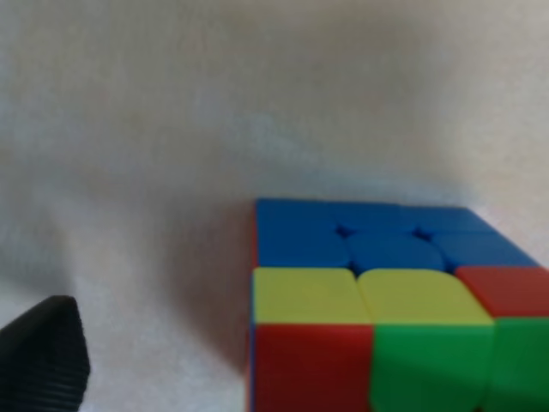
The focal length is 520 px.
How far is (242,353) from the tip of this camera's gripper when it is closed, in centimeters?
3.3

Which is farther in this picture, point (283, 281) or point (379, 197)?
point (379, 197)

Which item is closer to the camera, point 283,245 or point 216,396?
point 283,245

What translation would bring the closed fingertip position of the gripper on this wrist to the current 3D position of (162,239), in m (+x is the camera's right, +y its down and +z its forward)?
(-0.033, -0.020, 0.014)

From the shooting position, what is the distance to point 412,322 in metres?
0.08

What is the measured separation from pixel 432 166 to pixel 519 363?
58 millimetres

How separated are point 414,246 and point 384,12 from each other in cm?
5.3

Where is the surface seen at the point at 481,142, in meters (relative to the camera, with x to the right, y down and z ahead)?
(0.051, -0.016, 0.131)

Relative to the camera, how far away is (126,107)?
0.12 meters

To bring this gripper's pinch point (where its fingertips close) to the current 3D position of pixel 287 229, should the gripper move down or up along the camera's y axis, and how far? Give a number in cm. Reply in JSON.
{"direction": "up", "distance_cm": 2.3}

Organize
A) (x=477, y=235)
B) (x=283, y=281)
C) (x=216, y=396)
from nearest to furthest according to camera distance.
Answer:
(x=283, y=281)
(x=477, y=235)
(x=216, y=396)

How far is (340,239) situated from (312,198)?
0.082 ft

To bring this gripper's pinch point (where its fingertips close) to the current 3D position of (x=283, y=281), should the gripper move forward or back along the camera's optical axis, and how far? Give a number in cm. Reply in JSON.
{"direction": "back", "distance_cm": 2.9}

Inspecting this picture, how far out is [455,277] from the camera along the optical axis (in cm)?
9.7

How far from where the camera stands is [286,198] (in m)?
0.13

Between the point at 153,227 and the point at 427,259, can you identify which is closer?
the point at 427,259

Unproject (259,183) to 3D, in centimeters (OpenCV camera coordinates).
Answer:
(-0.4, -0.6, 13.1)

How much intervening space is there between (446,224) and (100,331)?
9.4cm

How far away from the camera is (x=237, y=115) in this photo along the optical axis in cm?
12.5

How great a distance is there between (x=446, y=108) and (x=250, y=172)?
0.165ft

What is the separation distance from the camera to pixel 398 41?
12.1 cm

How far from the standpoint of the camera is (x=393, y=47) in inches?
4.79

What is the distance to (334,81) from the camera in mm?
123

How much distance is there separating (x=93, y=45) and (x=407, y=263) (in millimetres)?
82

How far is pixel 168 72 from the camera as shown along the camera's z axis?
0.12m

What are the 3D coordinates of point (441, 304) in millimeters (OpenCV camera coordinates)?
(27, 16, 88)

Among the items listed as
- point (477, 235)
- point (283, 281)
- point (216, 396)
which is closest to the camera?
point (283, 281)
